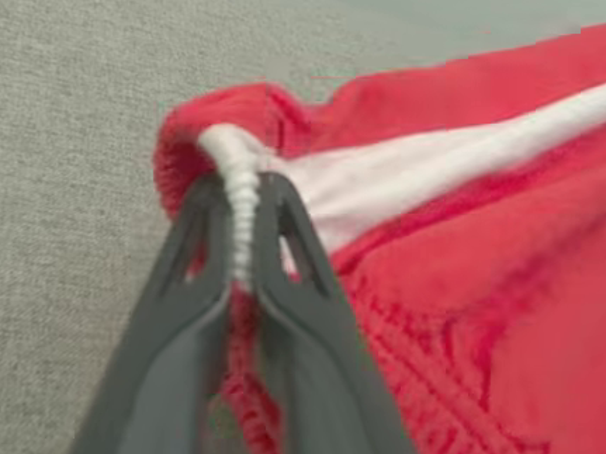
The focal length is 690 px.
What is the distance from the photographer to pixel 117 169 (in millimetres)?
191

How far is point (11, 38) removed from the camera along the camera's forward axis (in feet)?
0.688

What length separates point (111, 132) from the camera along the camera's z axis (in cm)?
20.0

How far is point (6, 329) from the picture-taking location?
14.8cm

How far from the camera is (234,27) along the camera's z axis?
10.94 inches

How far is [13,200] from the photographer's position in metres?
0.169

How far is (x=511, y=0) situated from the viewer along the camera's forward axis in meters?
0.732

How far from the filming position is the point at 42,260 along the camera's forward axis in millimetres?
162
